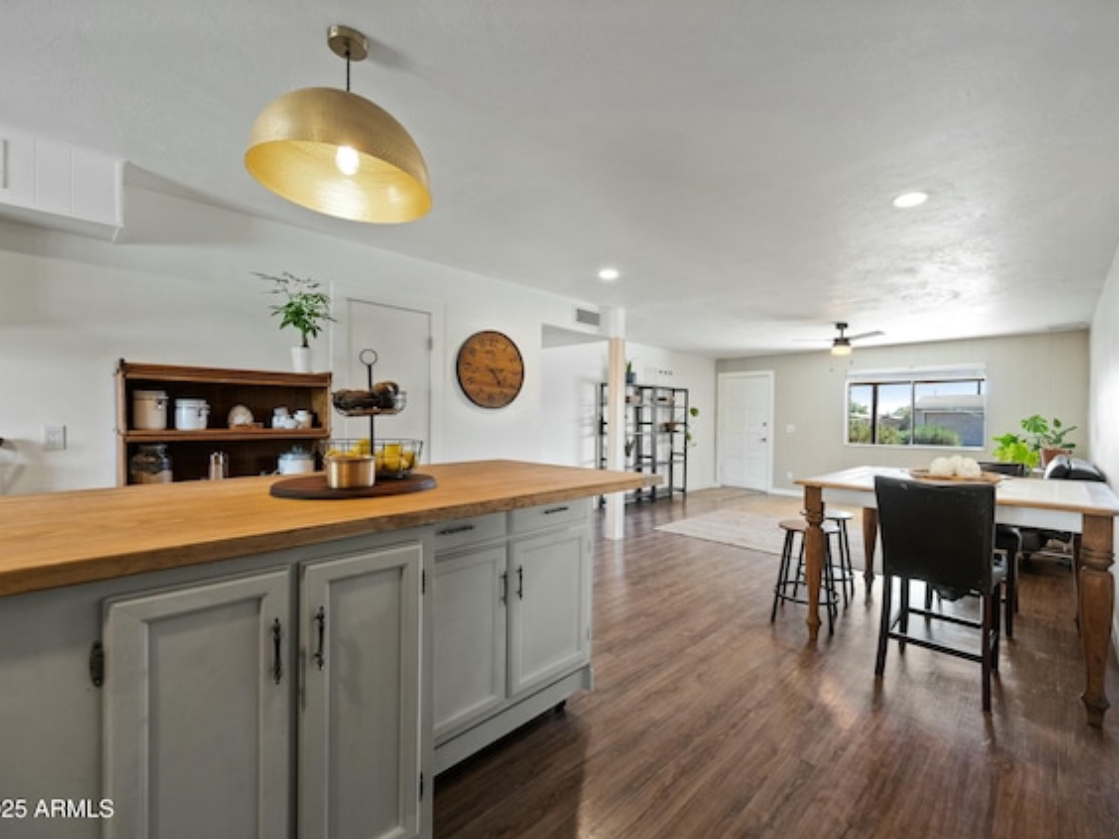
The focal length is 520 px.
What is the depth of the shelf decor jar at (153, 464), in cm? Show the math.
Endpoints: (129, 464), (172, 464)
Real size ~ 21.2 cm
Size in pixels = 172 - 129 = 43 px
Distance = focal length * real size / size in pixels = 520 * 21.2 / 43 = 256.4 cm
